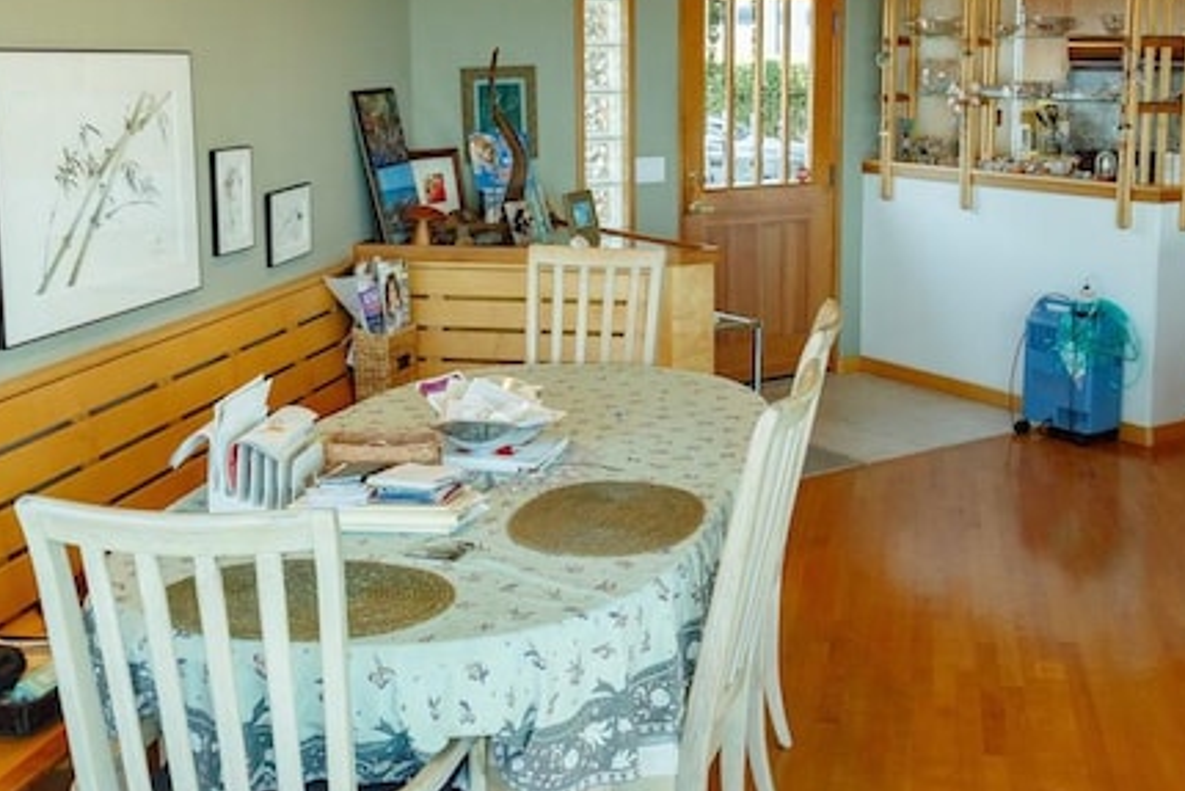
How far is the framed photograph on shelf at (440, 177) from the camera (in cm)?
557.8
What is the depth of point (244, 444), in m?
2.512
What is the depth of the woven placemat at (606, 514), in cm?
255.1
